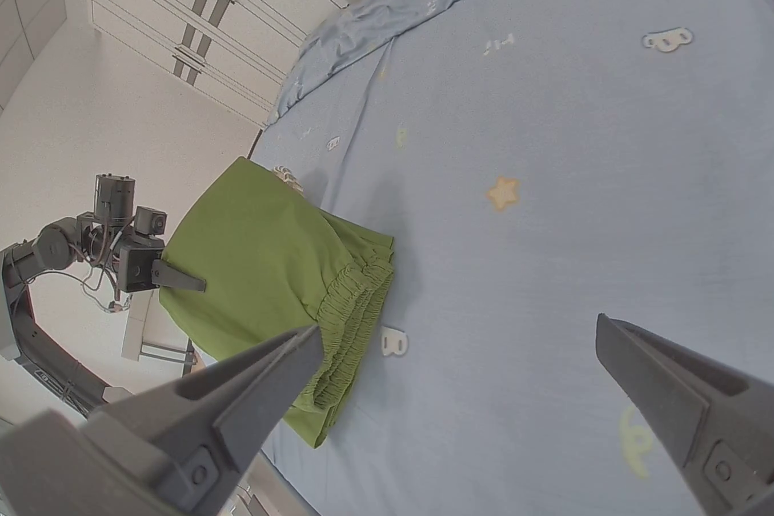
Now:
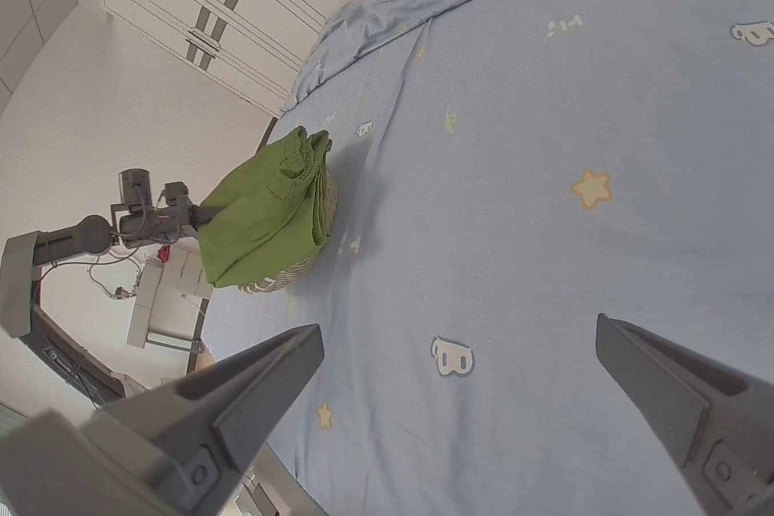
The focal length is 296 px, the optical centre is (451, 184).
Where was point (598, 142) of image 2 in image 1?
[512, 152]
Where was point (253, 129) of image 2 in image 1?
[241, 141]
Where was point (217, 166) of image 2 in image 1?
[204, 176]
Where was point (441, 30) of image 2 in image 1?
[401, 49]
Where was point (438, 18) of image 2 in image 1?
[400, 37]
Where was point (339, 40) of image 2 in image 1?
[315, 57]
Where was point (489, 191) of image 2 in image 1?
[424, 198]
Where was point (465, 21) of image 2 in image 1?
[421, 41]
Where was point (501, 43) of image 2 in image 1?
[447, 62]
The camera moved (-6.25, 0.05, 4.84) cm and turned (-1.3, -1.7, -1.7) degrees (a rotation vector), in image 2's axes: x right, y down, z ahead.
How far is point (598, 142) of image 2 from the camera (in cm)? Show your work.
Match in image 1: (512, 152)
Lens distortion: too large to triangulate
Estimated depth ≈ 26.0 cm
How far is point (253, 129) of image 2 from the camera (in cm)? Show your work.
Match in image 1: (241, 141)
Lens distortion: too large to triangulate
Estimated depth ≈ 231.6 cm
